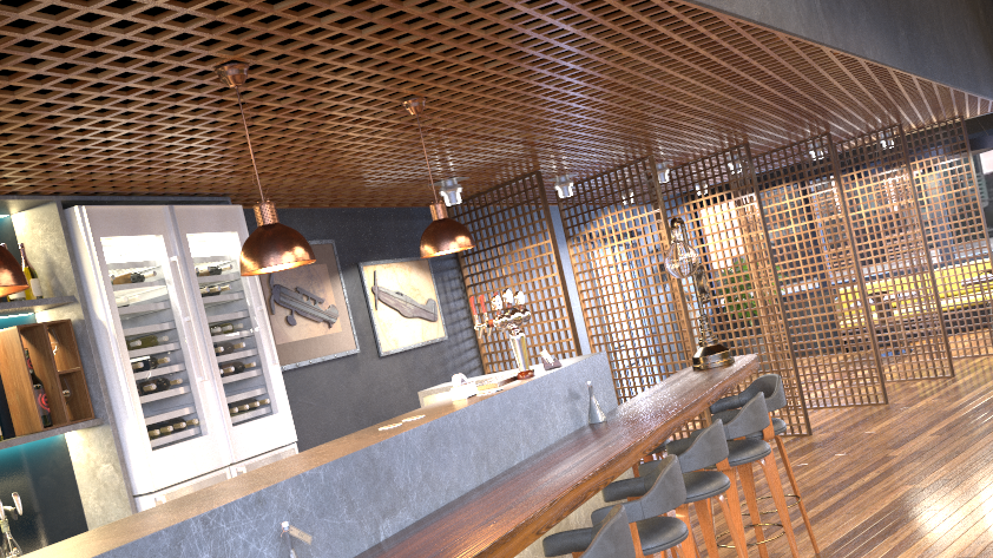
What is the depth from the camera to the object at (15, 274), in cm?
469.8
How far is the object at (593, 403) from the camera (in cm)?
505.9
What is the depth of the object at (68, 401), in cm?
479.7
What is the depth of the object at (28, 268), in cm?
478.5
